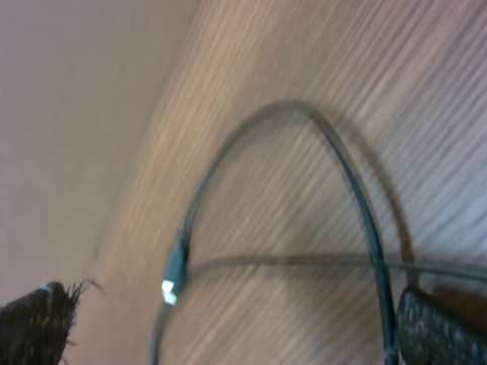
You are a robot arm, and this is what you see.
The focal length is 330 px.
Still short of the plug @ x=171, y=279 after the jaws advance 0.2 m straight ahead?
nope
Work out how far left or right the plug @ x=171, y=279 is from the claw. [m]
left: 0.046 m
